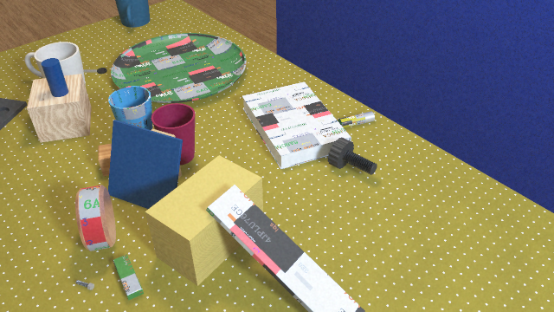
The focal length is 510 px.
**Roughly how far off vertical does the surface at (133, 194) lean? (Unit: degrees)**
25

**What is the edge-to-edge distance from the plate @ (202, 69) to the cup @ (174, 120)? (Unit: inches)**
4

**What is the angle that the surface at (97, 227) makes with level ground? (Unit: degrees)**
63

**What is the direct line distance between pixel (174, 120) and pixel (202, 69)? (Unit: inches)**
10

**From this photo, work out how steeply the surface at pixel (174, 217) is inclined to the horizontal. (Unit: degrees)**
0

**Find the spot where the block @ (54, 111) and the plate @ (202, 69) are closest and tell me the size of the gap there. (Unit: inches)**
2

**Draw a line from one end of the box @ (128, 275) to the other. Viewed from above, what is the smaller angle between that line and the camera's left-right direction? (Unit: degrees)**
60

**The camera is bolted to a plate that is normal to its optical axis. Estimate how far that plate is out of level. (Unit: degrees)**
50

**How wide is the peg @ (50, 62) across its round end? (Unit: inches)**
1

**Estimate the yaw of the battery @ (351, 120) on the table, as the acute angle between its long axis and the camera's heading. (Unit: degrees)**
70

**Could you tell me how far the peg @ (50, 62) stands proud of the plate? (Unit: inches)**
2

